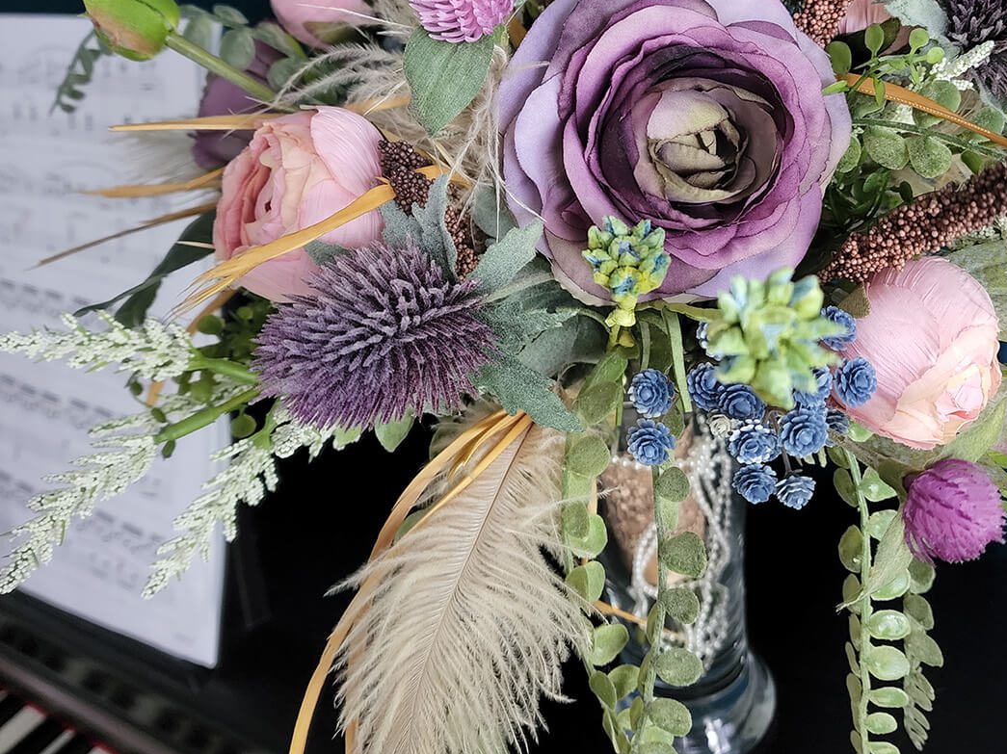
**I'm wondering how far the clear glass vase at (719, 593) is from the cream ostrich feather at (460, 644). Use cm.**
12.6 centimeters

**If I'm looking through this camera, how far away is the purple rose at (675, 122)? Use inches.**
12.3 inches

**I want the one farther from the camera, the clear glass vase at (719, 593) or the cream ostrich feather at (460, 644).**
the clear glass vase

